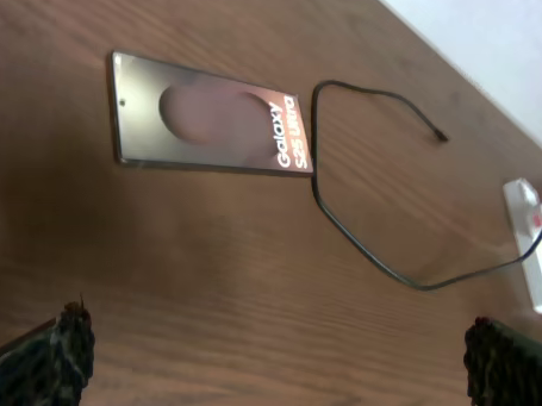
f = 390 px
Query: Say whether the surface at column 453, row 33 is located less than 310 mm from the camera that shot this.
Result: no
Query: Farther one, the surface at column 516, row 242 or the surface at column 74, row 23? Reply in plain English.
Result: Comparing the surface at column 516, row 242 with the surface at column 74, row 23, the object at greater depth is the surface at column 516, row 242.
Query: 900 mm: is the surface at column 505, row 203 farther than that from the camera?
Result: no
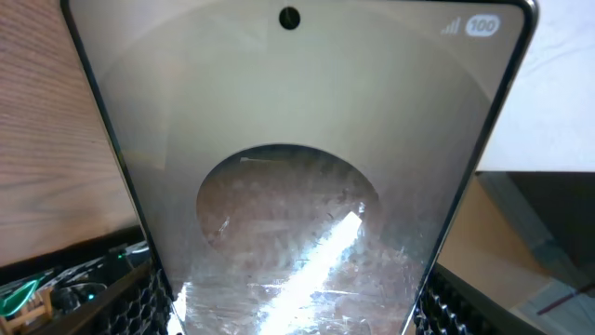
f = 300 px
Query: Say whether the surface at column 264, row 204 is located less than 200 mm from the camera that shot this.
Result: yes
Query: Farther one, the surface at column 178, row 225 or the surface at column 518, row 272? Reply in plain English.
Result: Comparing the surface at column 178, row 225 with the surface at column 518, row 272, the object at greater depth is the surface at column 518, row 272.
Query: 100 mm: is the surface at column 354, row 141 farther than that from the camera?
Result: no
